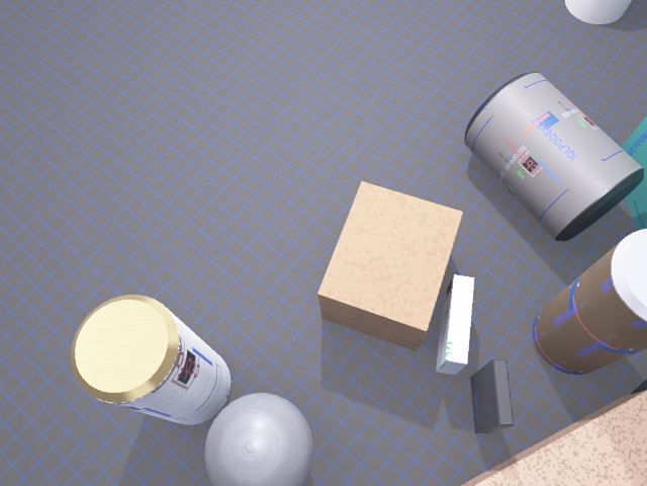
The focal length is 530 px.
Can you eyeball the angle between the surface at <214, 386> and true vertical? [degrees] 0
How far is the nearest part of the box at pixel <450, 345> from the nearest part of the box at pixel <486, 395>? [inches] 0.4
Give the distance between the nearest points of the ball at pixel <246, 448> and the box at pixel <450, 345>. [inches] 3.7
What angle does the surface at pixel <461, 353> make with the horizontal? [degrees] 1
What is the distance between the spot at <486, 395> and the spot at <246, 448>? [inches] 5.8
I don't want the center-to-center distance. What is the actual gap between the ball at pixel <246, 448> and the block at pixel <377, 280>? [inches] 2.6
